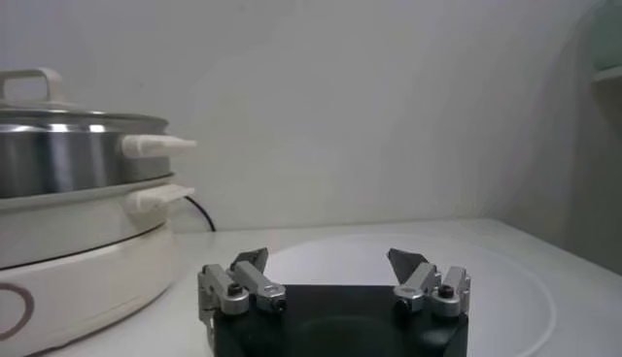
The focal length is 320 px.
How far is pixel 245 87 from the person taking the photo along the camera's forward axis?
0.664 m

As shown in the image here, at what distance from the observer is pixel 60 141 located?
281 mm

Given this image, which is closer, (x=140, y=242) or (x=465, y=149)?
(x=140, y=242)

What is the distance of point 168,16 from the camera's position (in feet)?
2.146

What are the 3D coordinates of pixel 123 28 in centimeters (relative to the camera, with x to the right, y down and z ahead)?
(-39.4, -31.7, 65.9)

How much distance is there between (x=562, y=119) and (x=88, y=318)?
87.2 cm

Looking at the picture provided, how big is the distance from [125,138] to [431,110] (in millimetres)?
566

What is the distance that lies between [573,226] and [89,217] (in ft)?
2.917

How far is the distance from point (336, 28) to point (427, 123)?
0.883 feet

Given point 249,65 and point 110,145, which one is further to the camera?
point 249,65

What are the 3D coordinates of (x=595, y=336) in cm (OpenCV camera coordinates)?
(25.0, 13.7, 28.6)

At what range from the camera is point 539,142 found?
0.684 metres

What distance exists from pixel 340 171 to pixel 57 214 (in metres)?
0.491

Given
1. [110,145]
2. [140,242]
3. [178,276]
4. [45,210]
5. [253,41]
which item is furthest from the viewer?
[253,41]

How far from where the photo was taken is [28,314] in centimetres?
27.6

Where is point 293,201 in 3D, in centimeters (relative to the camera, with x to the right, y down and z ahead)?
(-4.4, 4.1, 68.8)

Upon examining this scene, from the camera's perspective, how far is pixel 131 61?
2.186 feet

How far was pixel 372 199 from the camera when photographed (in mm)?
690

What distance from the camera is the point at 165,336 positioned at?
0.310 meters

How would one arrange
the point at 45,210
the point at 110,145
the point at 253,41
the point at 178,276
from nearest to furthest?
the point at 45,210
the point at 110,145
the point at 178,276
the point at 253,41

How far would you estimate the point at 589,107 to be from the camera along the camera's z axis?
0.677m

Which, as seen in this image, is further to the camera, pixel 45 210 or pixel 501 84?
pixel 501 84

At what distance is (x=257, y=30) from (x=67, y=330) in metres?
0.582
